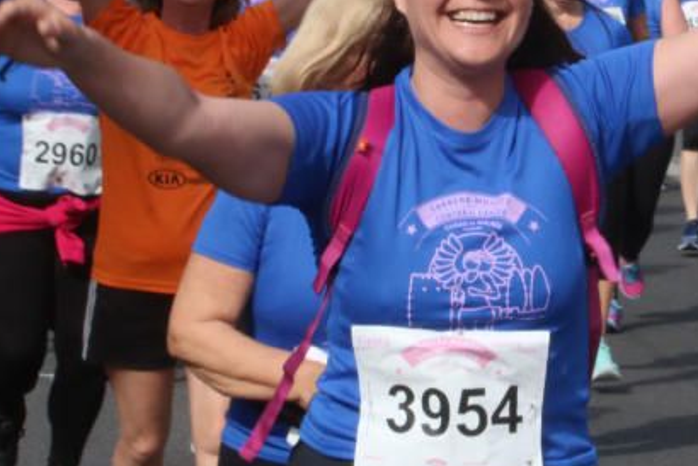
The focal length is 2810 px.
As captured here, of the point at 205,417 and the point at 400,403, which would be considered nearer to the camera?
the point at 400,403

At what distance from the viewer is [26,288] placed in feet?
24.8

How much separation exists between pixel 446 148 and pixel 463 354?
0.28 meters

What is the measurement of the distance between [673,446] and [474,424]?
552cm

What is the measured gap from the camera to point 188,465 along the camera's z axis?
8.76m

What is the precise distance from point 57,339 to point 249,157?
4.01 m

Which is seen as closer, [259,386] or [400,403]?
[400,403]

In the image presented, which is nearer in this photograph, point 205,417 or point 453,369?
point 453,369

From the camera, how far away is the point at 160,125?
3.55 metres

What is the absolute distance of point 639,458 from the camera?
351 inches

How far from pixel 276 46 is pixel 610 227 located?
346 cm

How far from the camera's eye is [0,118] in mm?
7757

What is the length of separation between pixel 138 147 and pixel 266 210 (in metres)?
1.58

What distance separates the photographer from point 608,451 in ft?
29.6

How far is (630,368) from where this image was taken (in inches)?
419

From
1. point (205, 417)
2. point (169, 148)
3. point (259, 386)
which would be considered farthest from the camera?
point (205, 417)

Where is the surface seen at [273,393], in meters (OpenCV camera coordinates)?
(-0.13, 0.27, 4.70)

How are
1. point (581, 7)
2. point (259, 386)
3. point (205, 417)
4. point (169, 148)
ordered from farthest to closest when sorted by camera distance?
point (581, 7)
point (205, 417)
point (259, 386)
point (169, 148)

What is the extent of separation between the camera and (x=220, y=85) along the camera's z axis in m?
6.83

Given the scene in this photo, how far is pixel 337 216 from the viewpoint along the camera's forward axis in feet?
12.3

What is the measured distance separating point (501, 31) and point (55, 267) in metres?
4.03

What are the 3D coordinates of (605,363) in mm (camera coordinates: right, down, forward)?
(944, 480, 10347)

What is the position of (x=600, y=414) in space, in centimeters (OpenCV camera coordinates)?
(87, 63, 974)
